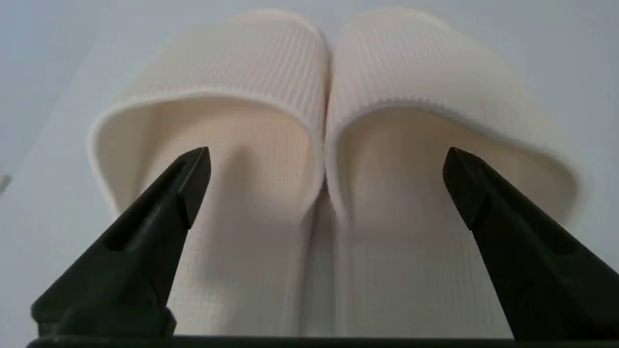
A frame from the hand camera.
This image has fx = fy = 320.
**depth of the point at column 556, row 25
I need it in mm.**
217 millimeters.

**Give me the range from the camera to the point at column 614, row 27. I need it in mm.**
213 millimeters.

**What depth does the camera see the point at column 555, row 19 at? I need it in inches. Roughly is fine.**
9 inches.

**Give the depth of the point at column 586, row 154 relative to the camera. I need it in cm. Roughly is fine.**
18 centimeters.

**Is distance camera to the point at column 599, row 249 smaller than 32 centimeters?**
Yes.

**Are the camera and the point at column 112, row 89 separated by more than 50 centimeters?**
No.

